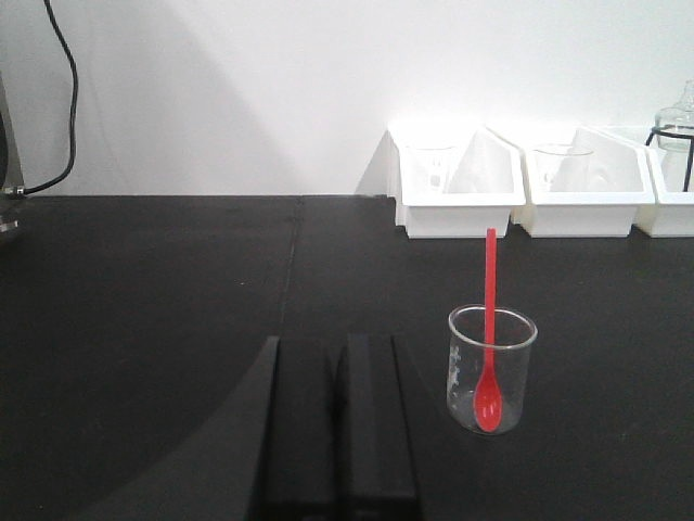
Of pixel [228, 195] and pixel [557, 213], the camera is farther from pixel [228, 195].
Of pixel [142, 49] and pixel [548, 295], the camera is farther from pixel [142, 49].
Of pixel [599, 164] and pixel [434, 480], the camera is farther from pixel [599, 164].
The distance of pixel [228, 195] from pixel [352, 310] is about 44.1 centimetres.
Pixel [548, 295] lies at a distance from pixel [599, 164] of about 31.1 centimetres.
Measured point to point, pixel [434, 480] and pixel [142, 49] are 85.6 centimetres apart.
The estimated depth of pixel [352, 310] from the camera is 51.7 centimetres.
